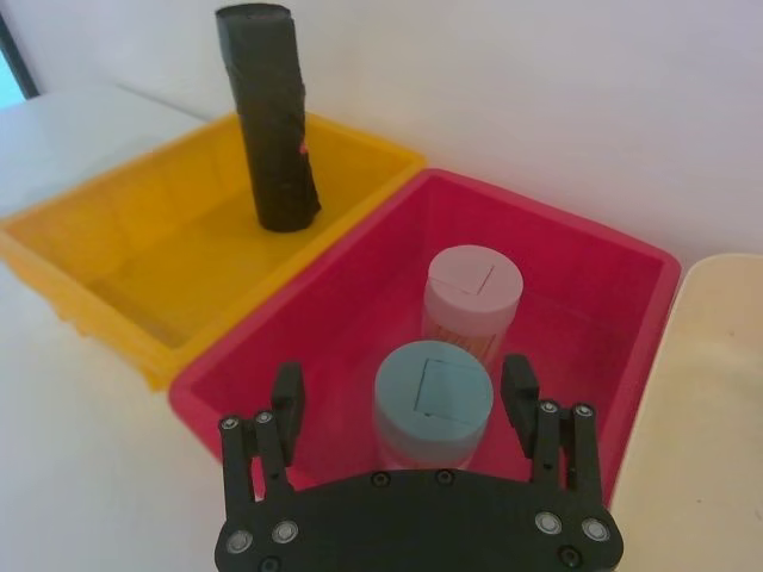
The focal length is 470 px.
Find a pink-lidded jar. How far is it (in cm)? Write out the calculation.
Pixel: (472, 292)
Edges: (428, 280), (512, 318)
Size in pixels = √((512 - 428)² + (318 - 280)²) = 92 px
Actual size ≈ 4.7 cm
Distance from the camera = focal length × actual size / size in pixels = 470 × 4.7 / 92 = 24.0 cm
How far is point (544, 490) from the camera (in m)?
0.109
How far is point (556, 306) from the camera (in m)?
0.335
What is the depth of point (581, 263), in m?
0.307
